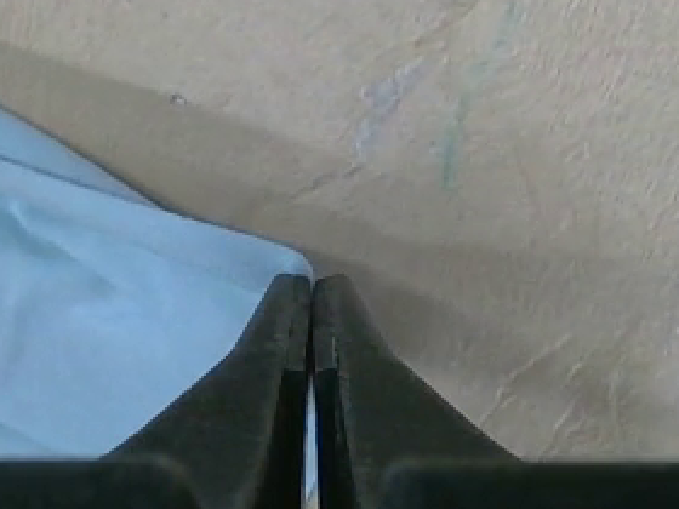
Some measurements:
(1) For this image, determine the depth of point 134,398. Roughly is fine.
Solution: 185 millimetres
(2) Point 292,204 — depth? Roughly is fine.
Solution: 168 millimetres
(3) What is the distance between the camera and point 617,350? Roughly is fine.
Solution: 165 millimetres
(4) How far is point 505,69 from me, looking through this camera? Roughly is fine.
Solution: 153 millimetres
(5) Distance of point 134,398 relative to point 505,69? Roughly is fine.
Solution: 94 millimetres
